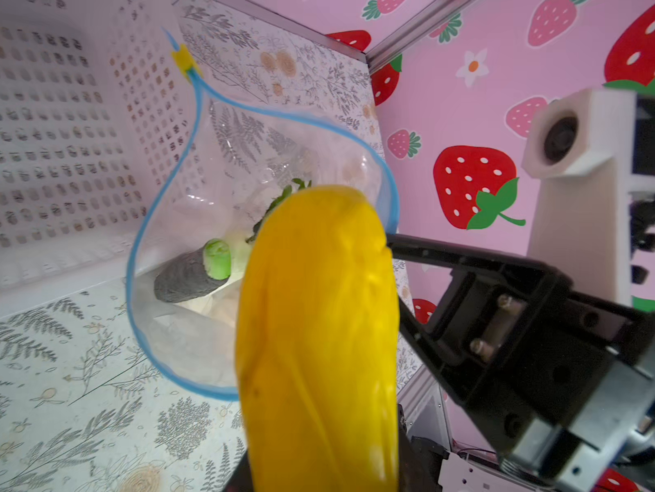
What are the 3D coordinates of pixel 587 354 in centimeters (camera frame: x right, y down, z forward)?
(9.1, 3.6, 9.3)

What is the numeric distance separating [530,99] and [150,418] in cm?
75.1

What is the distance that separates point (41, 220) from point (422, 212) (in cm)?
67.6

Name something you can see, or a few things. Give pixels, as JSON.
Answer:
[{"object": "open zip-top bag", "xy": [188, 345]}, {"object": "yellow corn", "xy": [316, 320]}]

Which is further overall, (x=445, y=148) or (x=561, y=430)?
(x=445, y=148)

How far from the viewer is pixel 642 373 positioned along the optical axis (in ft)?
0.281

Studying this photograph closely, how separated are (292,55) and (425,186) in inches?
15.74

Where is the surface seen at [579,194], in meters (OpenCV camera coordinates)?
(0.114, -0.022, 0.123)

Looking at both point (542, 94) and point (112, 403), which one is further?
point (542, 94)

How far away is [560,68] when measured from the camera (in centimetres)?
48.6

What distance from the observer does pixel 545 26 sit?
49.1 cm

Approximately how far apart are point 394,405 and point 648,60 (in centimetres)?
66.0

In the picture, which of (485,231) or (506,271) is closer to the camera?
(506,271)

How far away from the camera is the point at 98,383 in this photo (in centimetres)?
26.6

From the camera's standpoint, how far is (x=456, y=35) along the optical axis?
0.587 meters

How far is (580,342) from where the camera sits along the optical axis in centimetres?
9.7

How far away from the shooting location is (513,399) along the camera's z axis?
0.099 meters

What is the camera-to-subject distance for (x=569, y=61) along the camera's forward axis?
47.8 centimetres
